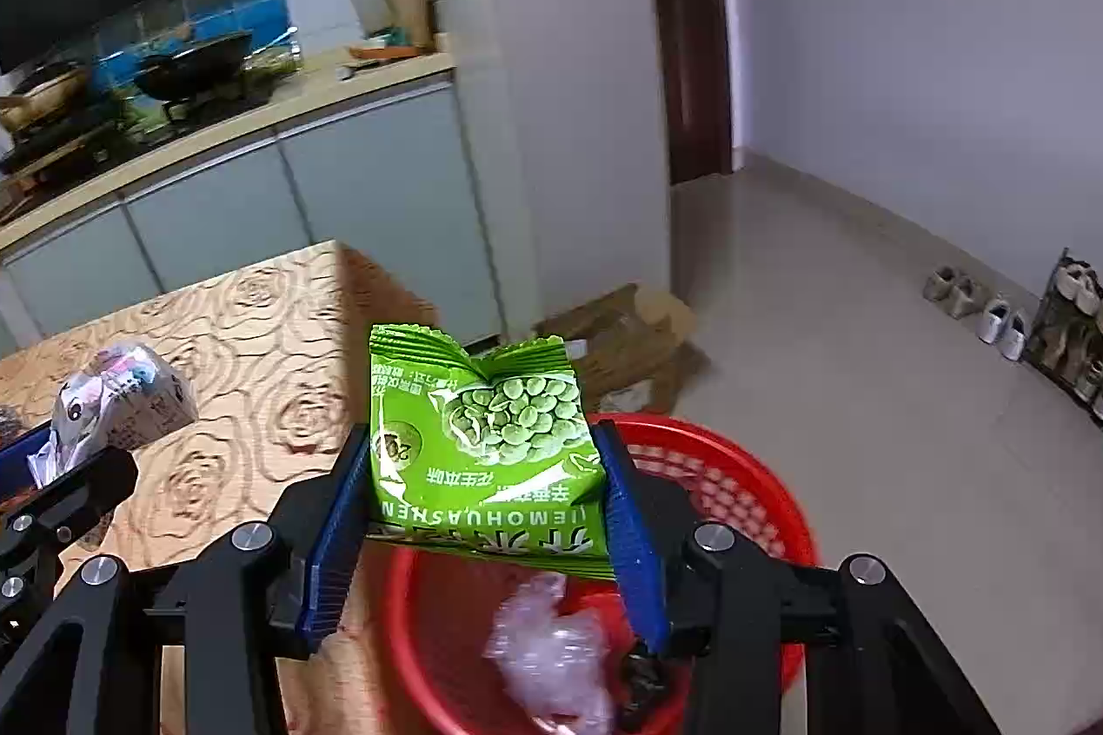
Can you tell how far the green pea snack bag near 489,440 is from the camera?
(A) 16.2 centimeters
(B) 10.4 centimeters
(B)
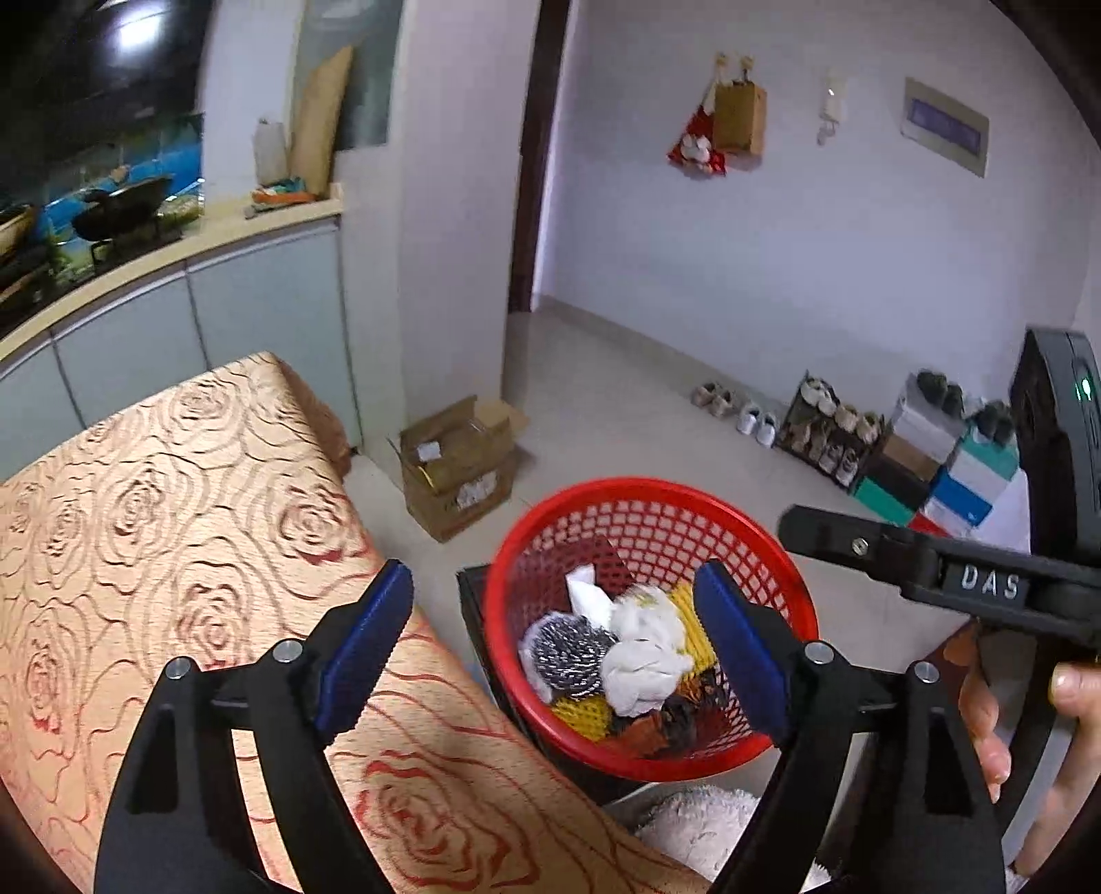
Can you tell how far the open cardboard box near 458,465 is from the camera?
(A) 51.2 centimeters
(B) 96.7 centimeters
(B)
